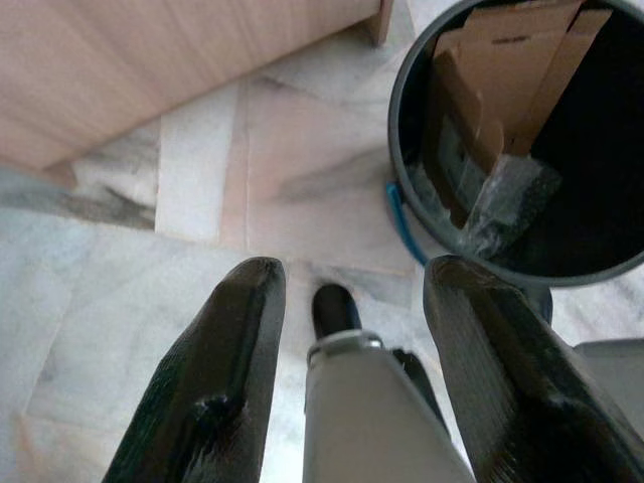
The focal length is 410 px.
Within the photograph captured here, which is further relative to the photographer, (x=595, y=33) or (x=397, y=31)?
(x=397, y=31)

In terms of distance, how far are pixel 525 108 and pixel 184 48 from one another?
0.41m

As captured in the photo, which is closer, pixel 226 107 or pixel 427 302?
pixel 427 302

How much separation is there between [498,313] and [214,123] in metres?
0.67

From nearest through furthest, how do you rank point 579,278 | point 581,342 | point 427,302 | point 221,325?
1. point 221,325
2. point 427,302
3. point 579,278
4. point 581,342

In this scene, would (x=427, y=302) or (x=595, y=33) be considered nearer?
(x=427, y=302)

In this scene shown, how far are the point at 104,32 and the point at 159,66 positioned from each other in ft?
0.29

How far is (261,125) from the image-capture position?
0.66m

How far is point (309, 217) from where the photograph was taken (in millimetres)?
646

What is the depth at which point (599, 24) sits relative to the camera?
37.9 centimetres

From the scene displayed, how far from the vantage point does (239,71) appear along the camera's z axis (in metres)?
0.57

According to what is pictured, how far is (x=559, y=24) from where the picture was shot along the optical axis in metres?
0.38

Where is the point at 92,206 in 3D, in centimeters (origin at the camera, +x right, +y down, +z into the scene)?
(-37.9, -5.8, 65.6)

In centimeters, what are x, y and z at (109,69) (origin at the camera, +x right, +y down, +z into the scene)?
(-23.9, -19.0, 44.4)

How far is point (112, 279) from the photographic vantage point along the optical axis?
644 mm

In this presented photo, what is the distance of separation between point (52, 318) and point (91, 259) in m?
0.11

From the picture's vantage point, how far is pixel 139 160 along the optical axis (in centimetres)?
66.0

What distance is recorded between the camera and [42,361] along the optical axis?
63.5 centimetres

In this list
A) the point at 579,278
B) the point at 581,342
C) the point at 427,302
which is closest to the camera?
the point at 427,302

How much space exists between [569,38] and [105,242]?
0.67 metres

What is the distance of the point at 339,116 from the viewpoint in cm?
66.1

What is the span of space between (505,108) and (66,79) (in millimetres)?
497

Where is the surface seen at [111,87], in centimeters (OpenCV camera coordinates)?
(-25.1, -18.2, 47.1)
